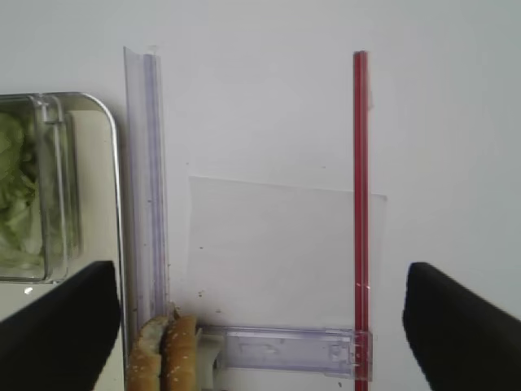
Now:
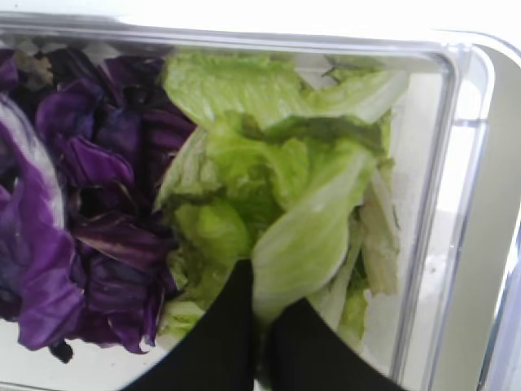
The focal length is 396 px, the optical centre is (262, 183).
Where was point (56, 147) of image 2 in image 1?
out of view
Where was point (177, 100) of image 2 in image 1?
out of view
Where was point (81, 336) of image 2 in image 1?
out of view
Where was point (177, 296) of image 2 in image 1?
out of view
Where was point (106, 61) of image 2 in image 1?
out of view
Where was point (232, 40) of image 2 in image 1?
out of view
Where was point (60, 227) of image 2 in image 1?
out of view
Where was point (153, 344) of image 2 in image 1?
out of view
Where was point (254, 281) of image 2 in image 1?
on the gripper
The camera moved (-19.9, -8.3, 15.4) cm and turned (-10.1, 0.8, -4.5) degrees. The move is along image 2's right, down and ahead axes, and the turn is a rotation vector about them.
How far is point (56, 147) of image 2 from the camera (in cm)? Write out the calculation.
Same point in image 1: out of view, so can't triangulate
Depth by eye ~ 14.1 cm
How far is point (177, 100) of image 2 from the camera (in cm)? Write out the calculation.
Same point in image 1: out of view, so can't triangulate
Depth by eye ~ 13.5 cm
